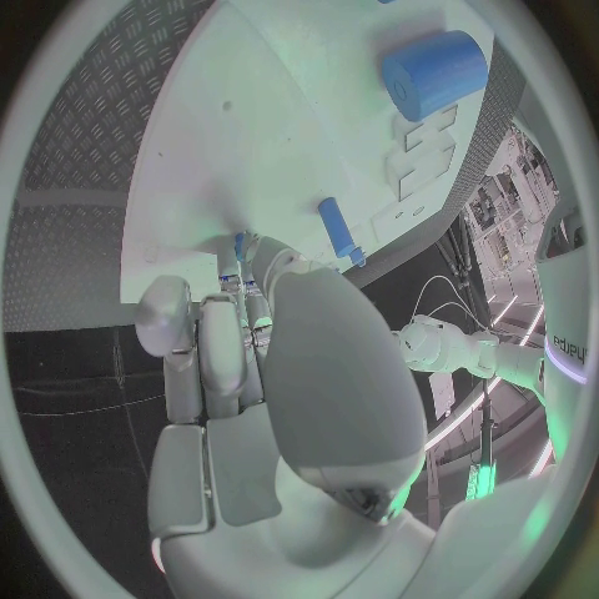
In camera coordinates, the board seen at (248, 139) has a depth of 7.4 cm.
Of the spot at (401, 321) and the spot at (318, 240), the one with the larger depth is the spot at (401, 321).
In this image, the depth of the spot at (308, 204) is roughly 14.0 cm.
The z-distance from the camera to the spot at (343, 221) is 12.3 cm.
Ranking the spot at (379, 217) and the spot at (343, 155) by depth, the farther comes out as the spot at (379, 217).
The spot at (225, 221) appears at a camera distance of 11.8 cm.
